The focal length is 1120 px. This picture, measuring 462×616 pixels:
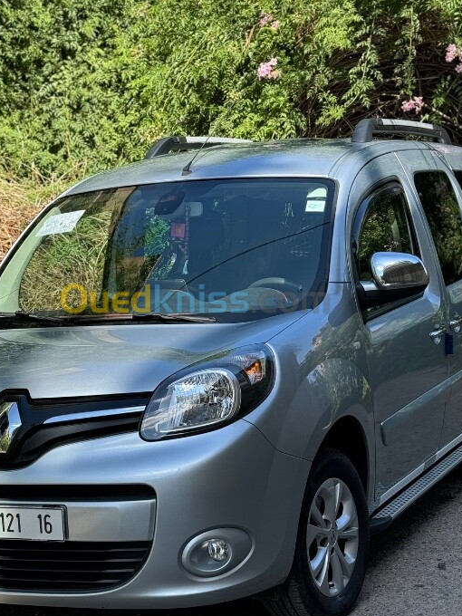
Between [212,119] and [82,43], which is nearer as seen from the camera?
[212,119]

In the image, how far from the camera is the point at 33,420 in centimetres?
386

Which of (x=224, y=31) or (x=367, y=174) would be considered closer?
(x=367, y=174)

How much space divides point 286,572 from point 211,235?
1583mm

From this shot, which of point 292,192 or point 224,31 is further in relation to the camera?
point 224,31

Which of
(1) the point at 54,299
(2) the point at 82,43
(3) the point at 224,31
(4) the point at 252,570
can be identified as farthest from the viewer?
(2) the point at 82,43

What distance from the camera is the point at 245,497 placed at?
12.5 ft

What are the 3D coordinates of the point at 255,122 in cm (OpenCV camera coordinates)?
(19, -145, 873)

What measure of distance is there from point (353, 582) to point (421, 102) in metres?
5.14

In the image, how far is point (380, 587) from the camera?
15.7 ft

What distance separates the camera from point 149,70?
1034 cm

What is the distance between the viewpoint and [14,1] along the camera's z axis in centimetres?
1177

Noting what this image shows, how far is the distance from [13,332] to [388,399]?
161 cm

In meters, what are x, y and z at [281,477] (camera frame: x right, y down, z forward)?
(0.18, 0.59, 3.92)

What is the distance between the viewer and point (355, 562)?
4.48 metres

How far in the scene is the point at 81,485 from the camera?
3.74 m

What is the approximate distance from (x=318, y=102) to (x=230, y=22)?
965 millimetres

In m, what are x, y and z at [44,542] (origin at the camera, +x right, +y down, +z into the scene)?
(-0.63, 0.80, 3.80)

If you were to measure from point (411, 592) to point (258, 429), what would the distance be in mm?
1317

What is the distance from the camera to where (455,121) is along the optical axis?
29.5 ft

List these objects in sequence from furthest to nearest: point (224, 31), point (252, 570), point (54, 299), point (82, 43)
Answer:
point (82, 43)
point (224, 31)
point (54, 299)
point (252, 570)

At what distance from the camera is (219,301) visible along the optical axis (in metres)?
4.57

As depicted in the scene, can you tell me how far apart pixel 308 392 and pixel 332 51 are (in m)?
5.02
